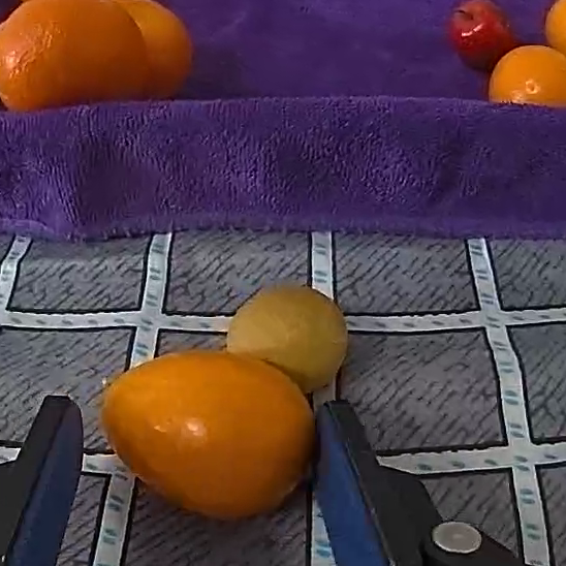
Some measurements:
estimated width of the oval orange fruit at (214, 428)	0.038 m
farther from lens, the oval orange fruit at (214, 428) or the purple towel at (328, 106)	the purple towel
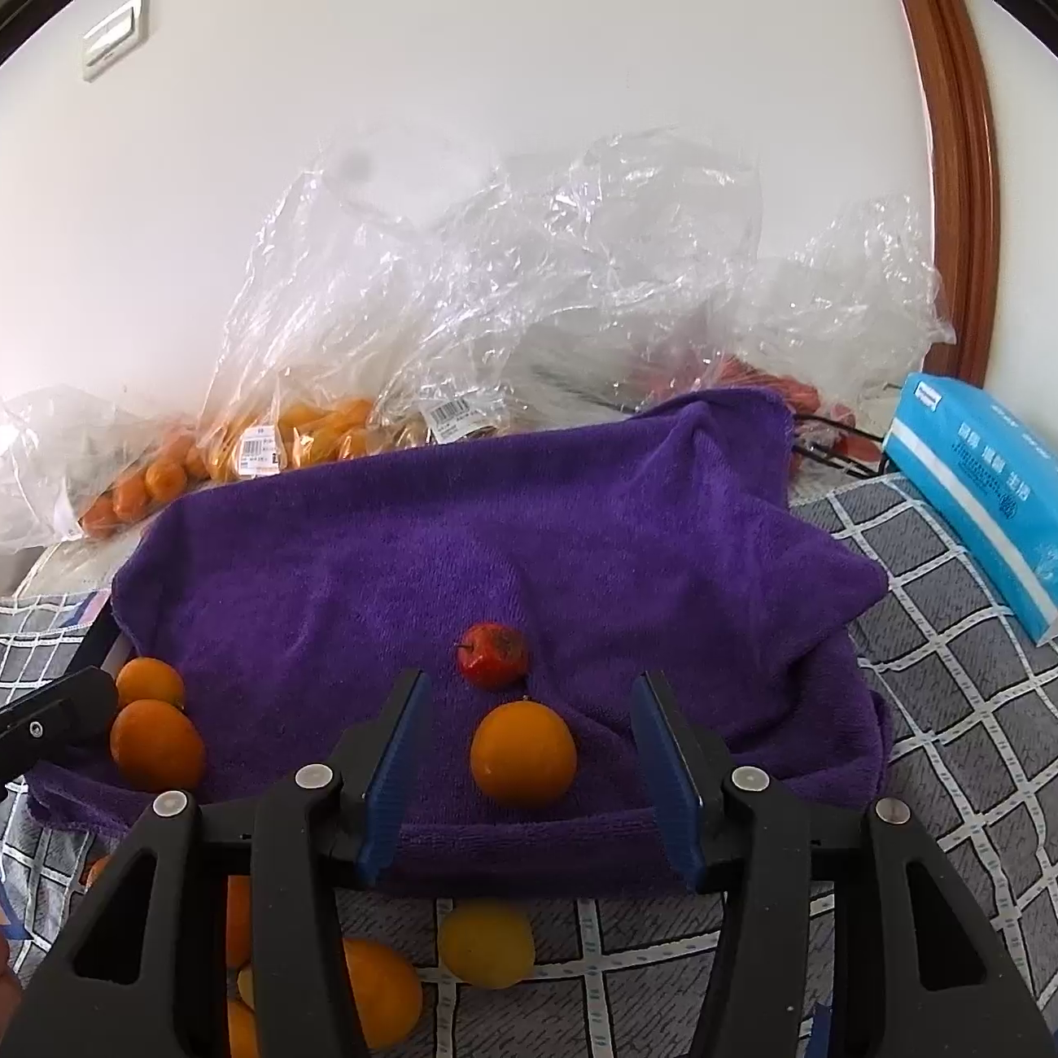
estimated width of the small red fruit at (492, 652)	0.025 m
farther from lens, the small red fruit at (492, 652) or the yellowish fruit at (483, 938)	the small red fruit
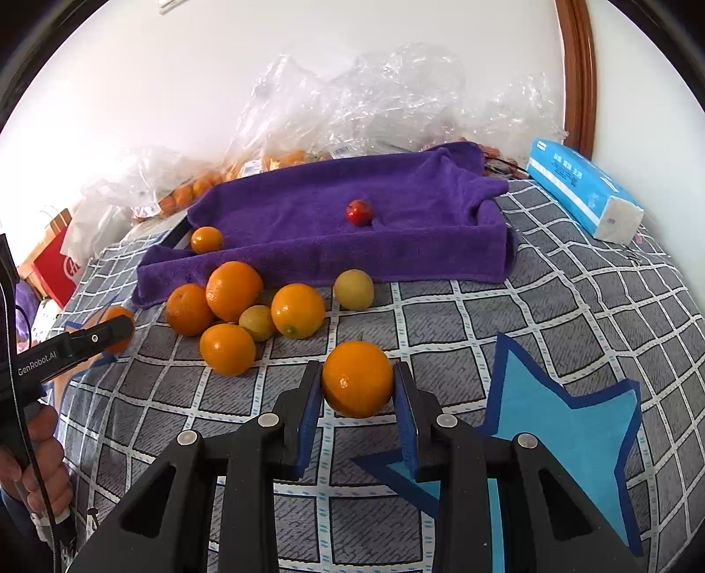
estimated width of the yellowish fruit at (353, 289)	0.026 m
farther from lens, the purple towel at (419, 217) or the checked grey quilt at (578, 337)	the purple towel
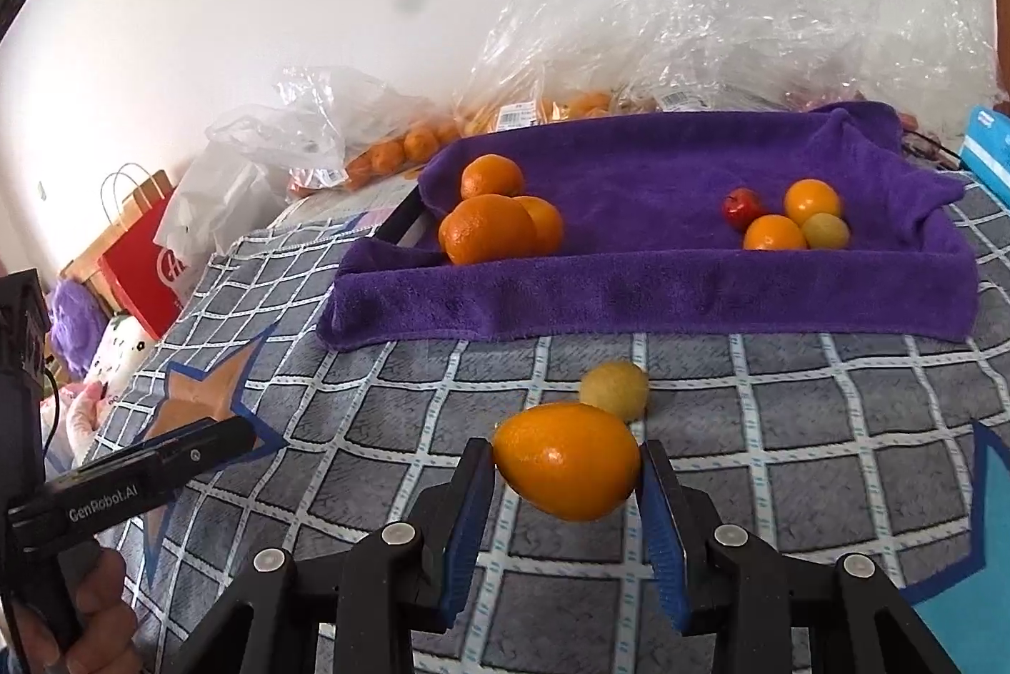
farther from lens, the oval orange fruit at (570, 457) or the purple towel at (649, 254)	the purple towel
